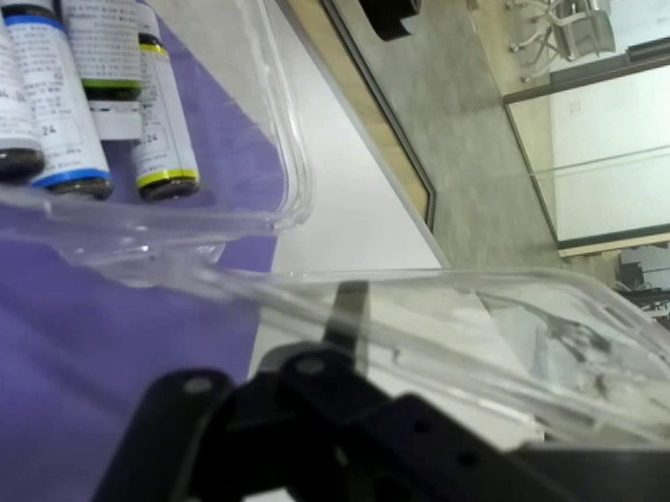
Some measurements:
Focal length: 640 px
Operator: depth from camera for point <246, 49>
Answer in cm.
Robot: 36.8 cm
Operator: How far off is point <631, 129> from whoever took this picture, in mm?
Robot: 4453 mm
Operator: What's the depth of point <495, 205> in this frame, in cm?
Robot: 384.4 cm
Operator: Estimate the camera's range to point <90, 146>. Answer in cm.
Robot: 22.9 cm
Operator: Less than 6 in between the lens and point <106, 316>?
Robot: No
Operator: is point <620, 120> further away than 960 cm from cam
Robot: No
